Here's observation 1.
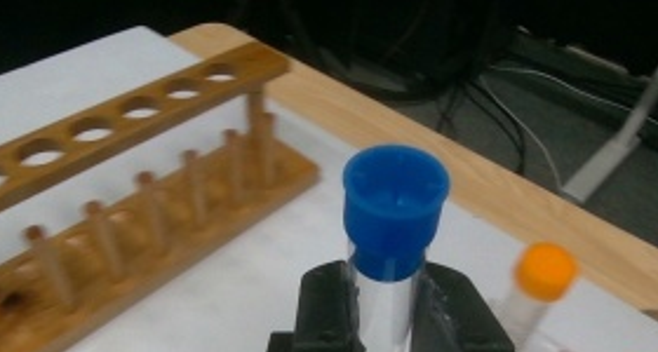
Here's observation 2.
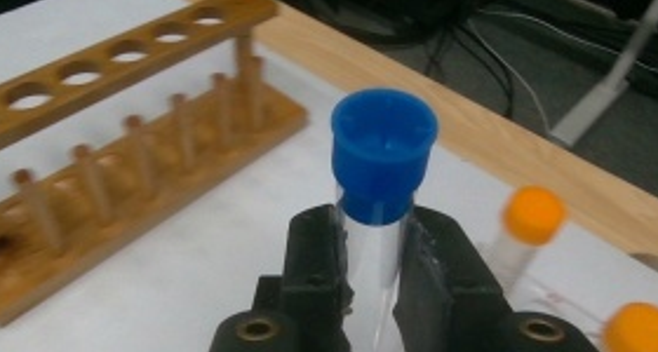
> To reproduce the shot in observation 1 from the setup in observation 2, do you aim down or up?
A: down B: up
B
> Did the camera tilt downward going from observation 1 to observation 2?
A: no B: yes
B
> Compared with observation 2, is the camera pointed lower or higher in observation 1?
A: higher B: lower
A
